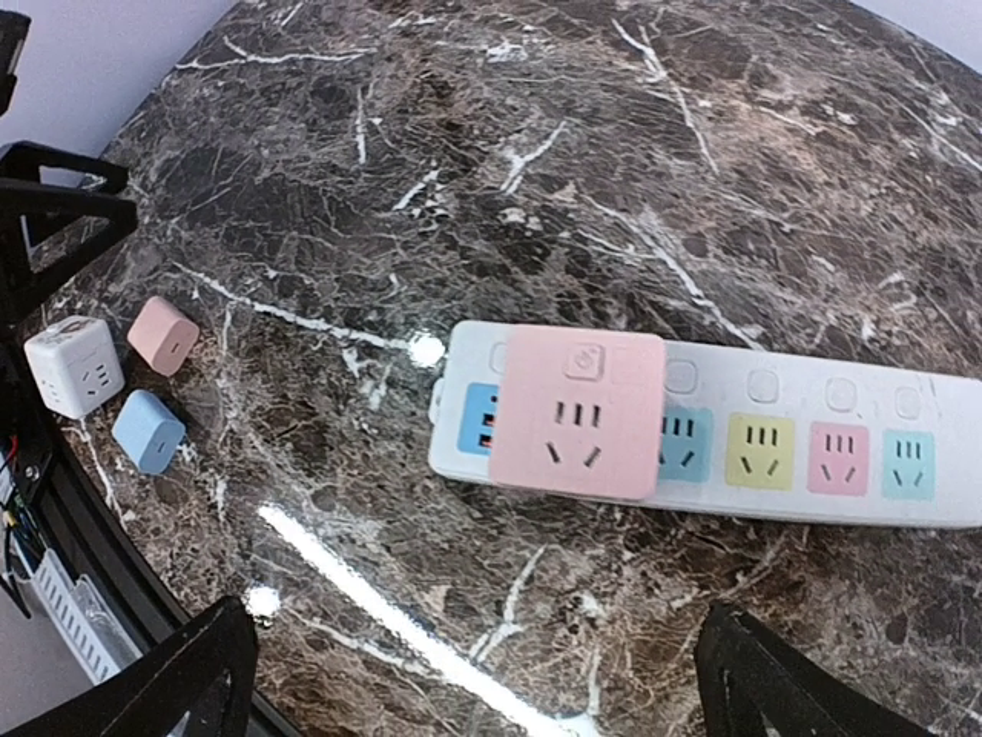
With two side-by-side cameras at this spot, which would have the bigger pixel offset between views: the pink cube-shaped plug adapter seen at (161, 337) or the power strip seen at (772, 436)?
the power strip
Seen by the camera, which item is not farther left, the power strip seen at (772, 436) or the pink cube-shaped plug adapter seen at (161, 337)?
the power strip
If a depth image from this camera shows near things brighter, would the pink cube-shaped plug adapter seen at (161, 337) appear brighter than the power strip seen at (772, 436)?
no
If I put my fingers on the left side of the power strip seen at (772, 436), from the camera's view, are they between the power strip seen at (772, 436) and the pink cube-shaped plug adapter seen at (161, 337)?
yes
